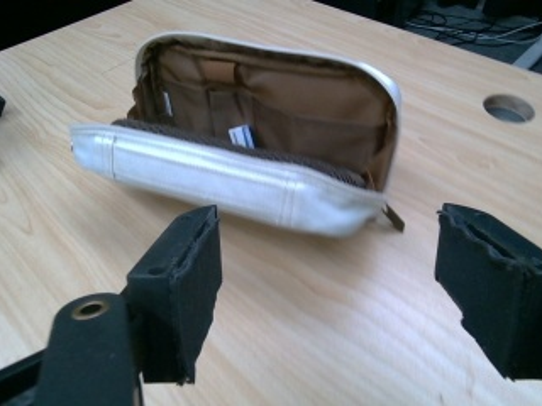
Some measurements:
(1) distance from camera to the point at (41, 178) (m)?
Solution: Around 0.341 m
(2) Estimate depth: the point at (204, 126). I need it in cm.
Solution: Around 32.2 cm
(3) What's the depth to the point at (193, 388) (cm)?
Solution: Around 21.7 cm
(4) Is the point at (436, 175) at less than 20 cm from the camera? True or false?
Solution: False
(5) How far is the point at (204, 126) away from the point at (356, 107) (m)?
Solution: Around 0.135 m
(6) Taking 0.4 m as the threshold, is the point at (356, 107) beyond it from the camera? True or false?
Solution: False
